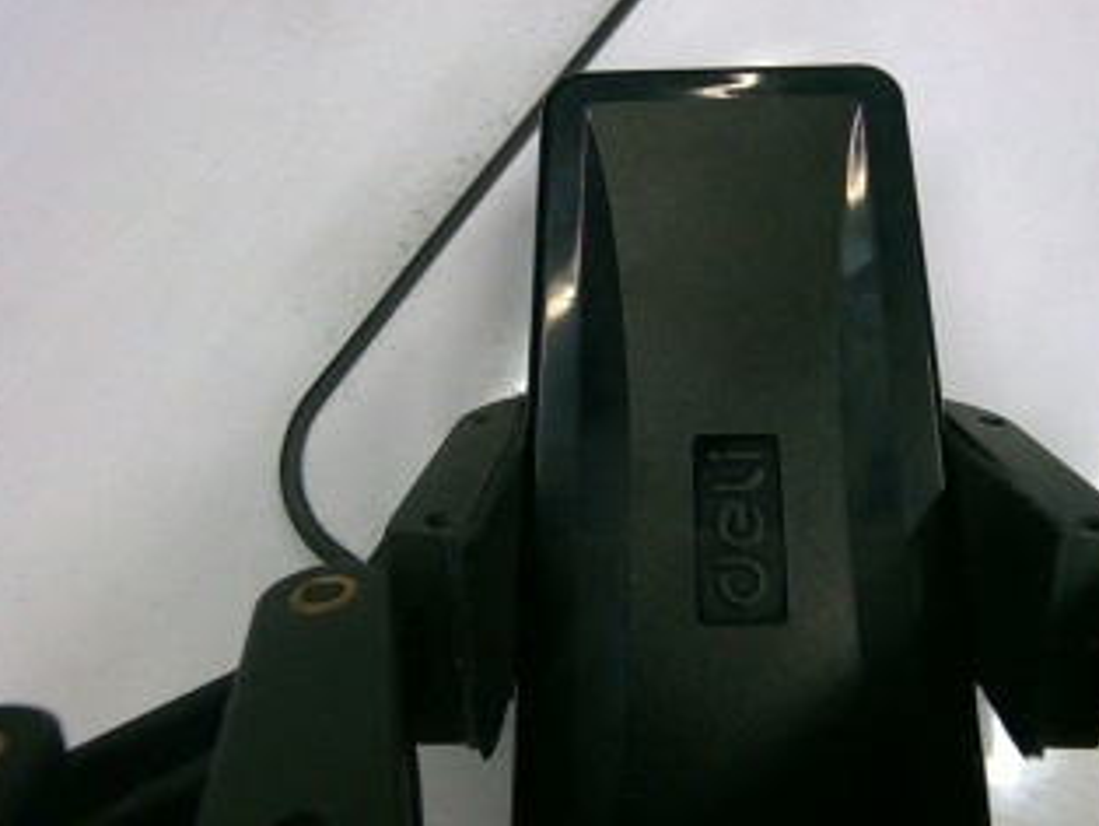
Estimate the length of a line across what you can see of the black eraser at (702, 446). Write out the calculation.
Actual size ≈ 4.3 cm
Edges: (532, 449), (938, 443)
Apparent size = √((938 − 532)² + (449 − 443)²) = 406 px
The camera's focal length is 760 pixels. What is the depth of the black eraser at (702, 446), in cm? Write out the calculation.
Distance from the camera = focal length × actual size / apparent size = 760 × 4.3 / 406 = 8.0 cm
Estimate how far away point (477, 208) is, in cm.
13.3
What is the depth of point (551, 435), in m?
0.080
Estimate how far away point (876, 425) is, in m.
0.080
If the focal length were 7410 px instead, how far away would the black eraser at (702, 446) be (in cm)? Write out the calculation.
Distance from the camera = focal length × actual size / apparent size = 7410 × 4.3 / 406 = 78.5 cm
